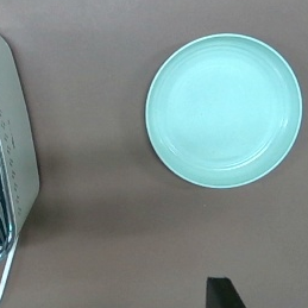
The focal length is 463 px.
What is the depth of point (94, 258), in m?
0.643
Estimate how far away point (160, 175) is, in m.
0.621
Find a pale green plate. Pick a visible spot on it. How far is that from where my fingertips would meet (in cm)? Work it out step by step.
Where the fingertips would meet: pixel (72, 287), depth ≈ 16.4 cm
Pale green plate: pixel (224, 110), depth ≈ 60.0 cm
Forward = object depth - fingertip depth = 60.0 - 16.4 = 43.6 cm
Right of the fingertips ≈ 17.0 cm
Down from the fingertips ≈ -6.7 cm
Distance = sqrt(forward^2 + right^2 + down^2) = sqrt(43.6^2 + 17.0^2 + (-6.7)^2) = 47.3 cm
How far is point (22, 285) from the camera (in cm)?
65.1
